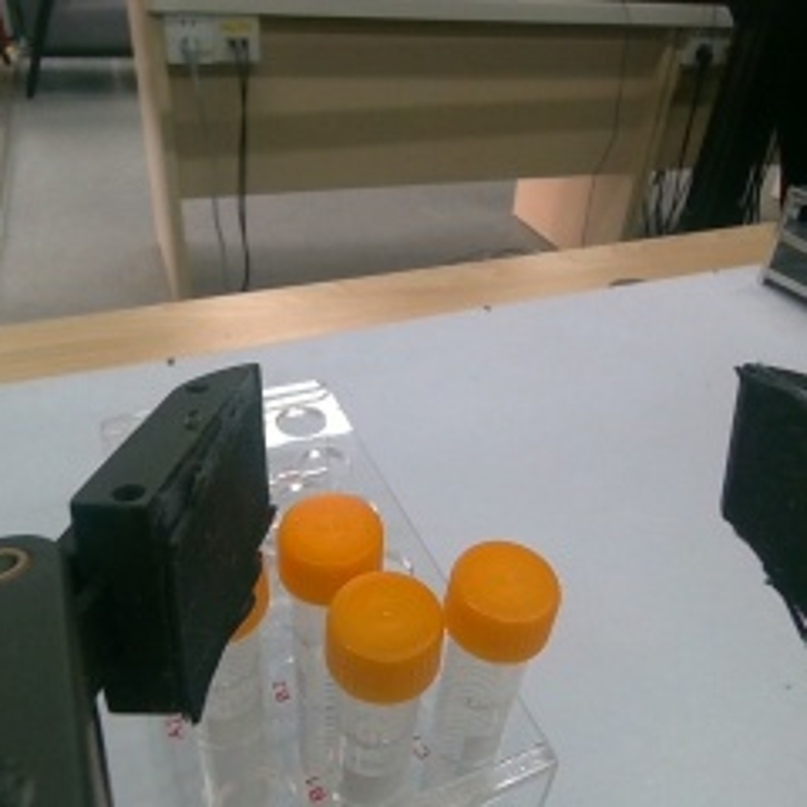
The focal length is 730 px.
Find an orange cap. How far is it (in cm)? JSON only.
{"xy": [385, 613], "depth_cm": 12.7}
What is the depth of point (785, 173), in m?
1.442
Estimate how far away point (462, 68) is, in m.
1.522
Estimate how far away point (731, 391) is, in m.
0.418
